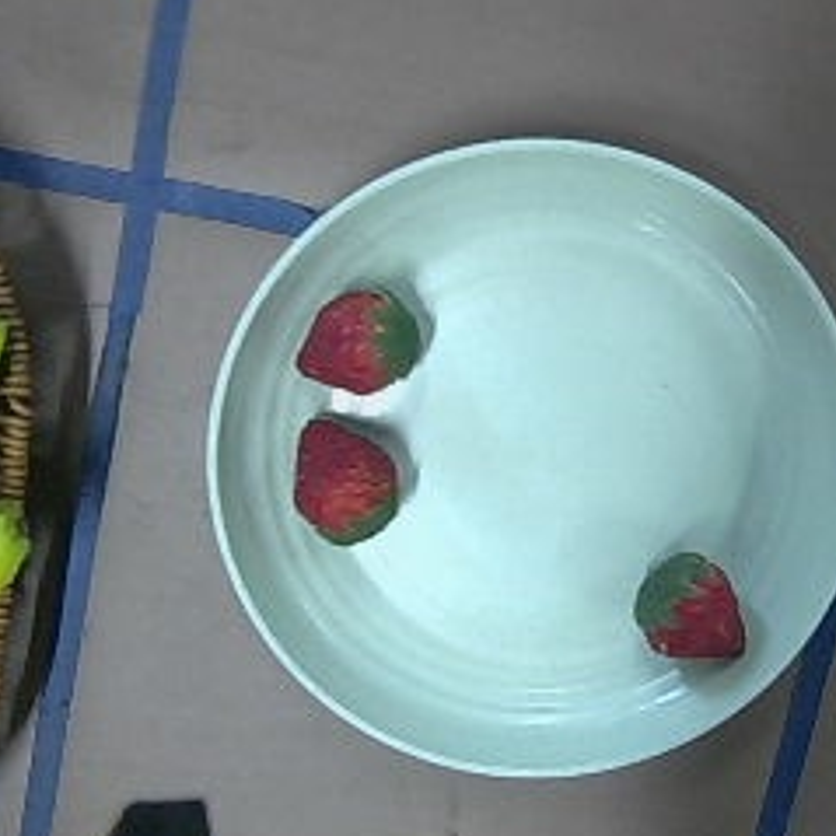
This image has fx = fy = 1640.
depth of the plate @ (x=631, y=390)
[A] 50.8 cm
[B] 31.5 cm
A
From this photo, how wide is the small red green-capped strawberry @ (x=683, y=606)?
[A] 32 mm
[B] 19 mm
A
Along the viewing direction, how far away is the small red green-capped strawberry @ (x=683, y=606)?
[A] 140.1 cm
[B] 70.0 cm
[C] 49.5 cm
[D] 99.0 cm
C
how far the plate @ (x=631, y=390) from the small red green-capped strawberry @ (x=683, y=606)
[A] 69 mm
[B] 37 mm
A
